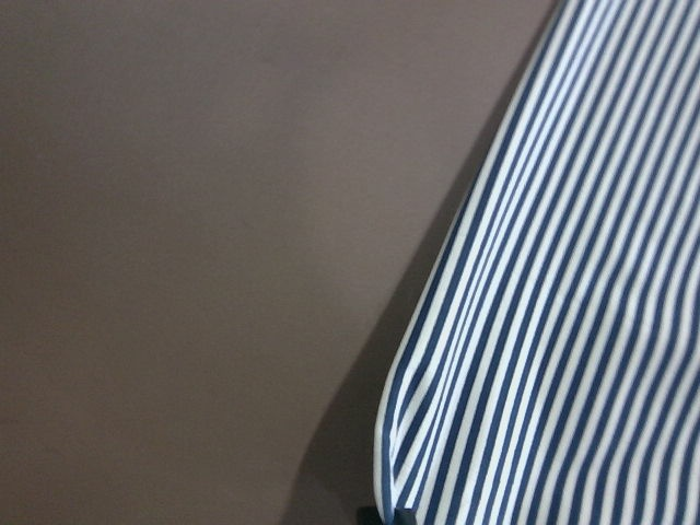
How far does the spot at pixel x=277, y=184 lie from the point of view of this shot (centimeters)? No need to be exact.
approx. 20 centimetres
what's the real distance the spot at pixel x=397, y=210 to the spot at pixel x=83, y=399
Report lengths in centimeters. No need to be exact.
approx. 14 centimetres
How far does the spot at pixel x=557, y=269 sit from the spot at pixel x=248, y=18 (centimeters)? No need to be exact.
approx. 16 centimetres
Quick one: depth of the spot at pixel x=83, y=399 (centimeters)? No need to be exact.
approx. 19 centimetres
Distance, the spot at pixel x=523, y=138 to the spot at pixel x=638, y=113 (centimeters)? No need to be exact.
approx. 5 centimetres
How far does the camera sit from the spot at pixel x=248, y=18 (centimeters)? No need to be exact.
approx. 21 centimetres
